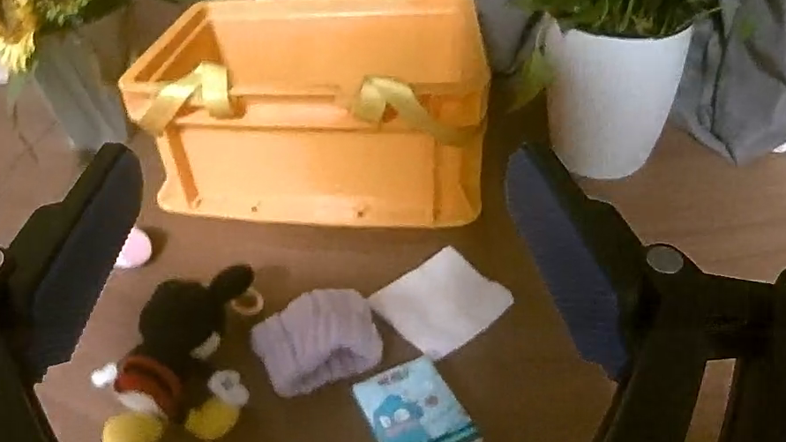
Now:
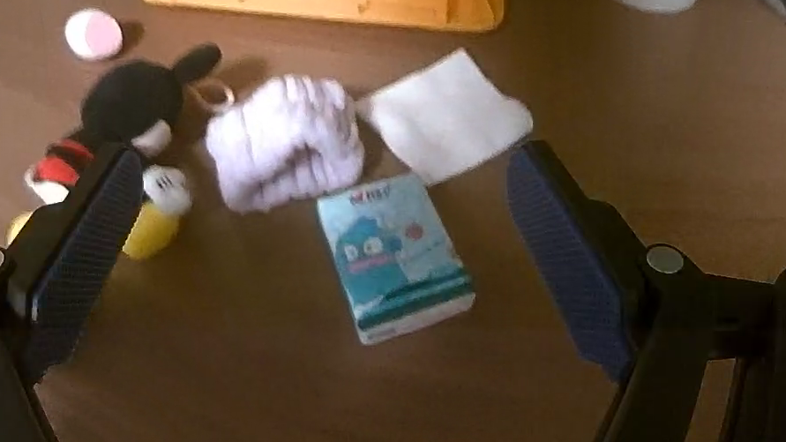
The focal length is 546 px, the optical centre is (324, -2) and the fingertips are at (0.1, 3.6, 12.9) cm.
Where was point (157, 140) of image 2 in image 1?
[211, 348]
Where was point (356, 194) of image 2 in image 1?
[382, 377]
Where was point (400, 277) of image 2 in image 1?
[426, 434]
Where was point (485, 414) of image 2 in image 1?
out of view
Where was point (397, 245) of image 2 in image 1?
[420, 412]
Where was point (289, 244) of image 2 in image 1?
[334, 419]
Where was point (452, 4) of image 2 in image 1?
[437, 207]
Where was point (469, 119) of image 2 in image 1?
[461, 305]
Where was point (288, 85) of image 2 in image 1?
[318, 298]
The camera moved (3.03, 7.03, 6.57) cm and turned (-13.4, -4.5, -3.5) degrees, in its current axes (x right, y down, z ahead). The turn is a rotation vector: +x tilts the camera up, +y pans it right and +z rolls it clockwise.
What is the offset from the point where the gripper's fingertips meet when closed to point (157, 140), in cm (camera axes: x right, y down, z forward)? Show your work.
Match in image 1: (211, 348)
Lens distortion: too large to triangulate
Depth ≈ 27.6 cm
Right of the camera ≈ -9.0 cm
Down from the camera ≈ 7.6 cm
From the fingertips = (right, down, depth) - fingertips = (-9.0, 7.6, 27.6) - (0.1, 3.6, 12.9) = (-9.1, 4.0, 14.7) cm
Would closing now pinch that exact spot? no
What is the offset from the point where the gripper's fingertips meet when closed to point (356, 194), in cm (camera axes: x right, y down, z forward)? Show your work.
Match in image 1: (382, 377)
Lens distortion: too large to triangulate
Depth ≈ 24.1 cm
Right of the camera ≈ 1.5 cm
Down from the camera ≈ 9.1 cm
From the fingertips = (right, down, depth) - fingertips = (1.5, 9.1, 24.1) - (0.1, 3.6, 12.9) = (1.4, 5.5, 11.2) cm
Would closing now pinch that exact spot? no
